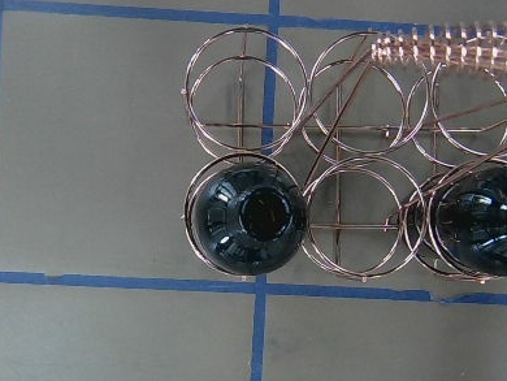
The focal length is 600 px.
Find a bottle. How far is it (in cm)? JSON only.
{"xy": [248, 211], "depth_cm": 27.8}
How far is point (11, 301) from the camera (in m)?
0.523
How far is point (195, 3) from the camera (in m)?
0.528
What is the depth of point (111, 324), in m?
0.526
